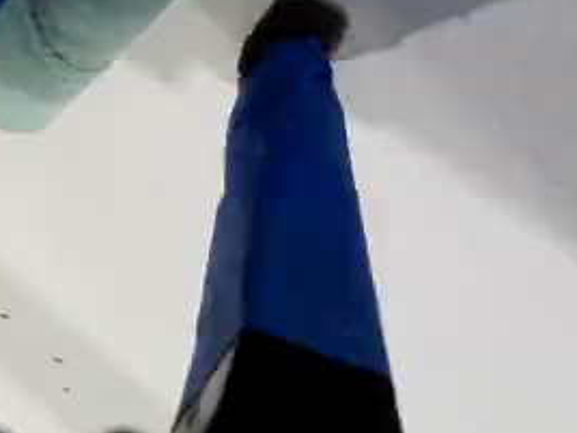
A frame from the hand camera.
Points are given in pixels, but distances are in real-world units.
distance the spot at (209, 5) and the spot at (364, 65)
26 millimeters
What's the length of the vector from the spot at (199, 188) to the spot at (278, 14)?
45 millimeters
What's the distance from my viewpoint to the spot at (569, 141)?
146 millimeters
How far into the scene is the spot at (278, 14), counting from the camera?
153 millimeters
Guess how far the spot at (199, 188) is from the lens.
188 millimeters
